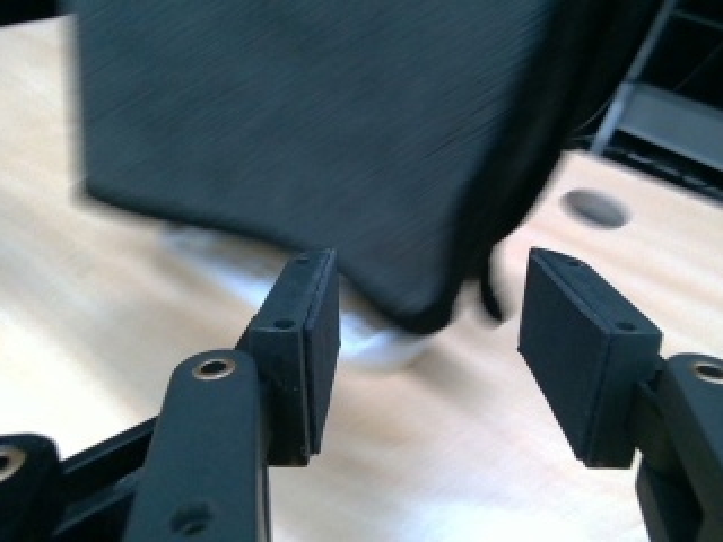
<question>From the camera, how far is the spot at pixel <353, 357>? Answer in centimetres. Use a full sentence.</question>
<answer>The distance from the camera to the spot at pixel <353, 357> is 22.2 centimetres.</answer>
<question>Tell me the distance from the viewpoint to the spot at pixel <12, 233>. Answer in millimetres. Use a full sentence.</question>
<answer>The z-distance from the camera to the spot at pixel <12, 233> is 279 millimetres.</answer>
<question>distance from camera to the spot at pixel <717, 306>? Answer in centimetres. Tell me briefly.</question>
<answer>The depth of the spot at pixel <717, 306> is 29.4 centimetres.</answer>
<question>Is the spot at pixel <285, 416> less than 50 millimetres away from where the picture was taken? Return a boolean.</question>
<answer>False</answer>
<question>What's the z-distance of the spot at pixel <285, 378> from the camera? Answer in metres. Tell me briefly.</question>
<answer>The depth of the spot at pixel <285, 378> is 0.076 metres.</answer>
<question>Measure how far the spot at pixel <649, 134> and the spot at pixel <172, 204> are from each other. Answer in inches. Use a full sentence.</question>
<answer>The spot at pixel <172, 204> lies at a distance from the spot at pixel <649, 134> of about 62.3 inches.</answer>
